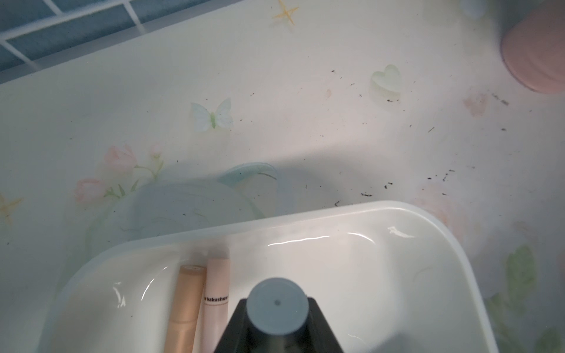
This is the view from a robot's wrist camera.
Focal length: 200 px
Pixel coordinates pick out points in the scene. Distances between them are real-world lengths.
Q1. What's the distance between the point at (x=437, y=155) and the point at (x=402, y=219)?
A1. 0.119 m.

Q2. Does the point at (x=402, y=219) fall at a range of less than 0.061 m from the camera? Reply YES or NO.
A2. NO.

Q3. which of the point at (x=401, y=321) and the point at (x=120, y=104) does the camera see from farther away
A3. The point at (x=120, y=104).

